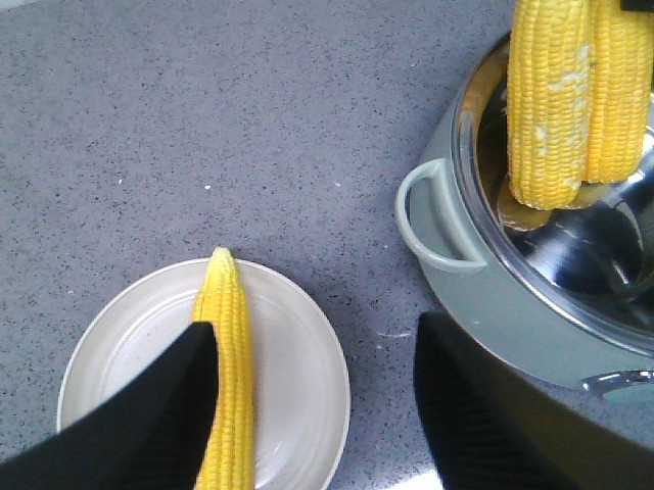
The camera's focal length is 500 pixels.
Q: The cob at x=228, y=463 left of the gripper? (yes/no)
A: Yes
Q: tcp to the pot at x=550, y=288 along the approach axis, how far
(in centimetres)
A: 13.7 cm forward.
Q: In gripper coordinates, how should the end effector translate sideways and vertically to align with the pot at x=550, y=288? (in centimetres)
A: Move the gripper 12.9 cm to the right and 6.0 cm down.
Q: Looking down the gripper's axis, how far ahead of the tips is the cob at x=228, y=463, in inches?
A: The cob at x=228, y=463: 5.3 in.
